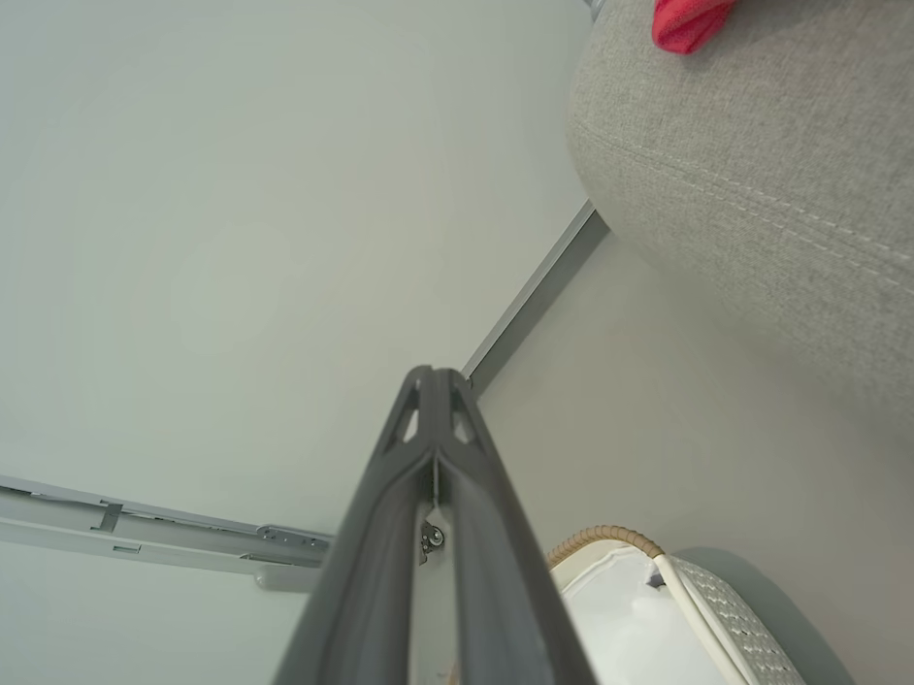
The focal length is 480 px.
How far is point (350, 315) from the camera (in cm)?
68.4
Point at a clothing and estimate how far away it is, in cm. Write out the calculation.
Location: (686, 22)
Endpoints: (652, 24), (723, 24)
Size in pixels = 723 - 652 = 71 px
Real size: about 3.0 cm
Distance = focal length * real size / size in pixels = 480 * 3.0 / 71 = 20.3 cm
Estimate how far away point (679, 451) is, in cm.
50.9
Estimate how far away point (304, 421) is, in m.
0.772
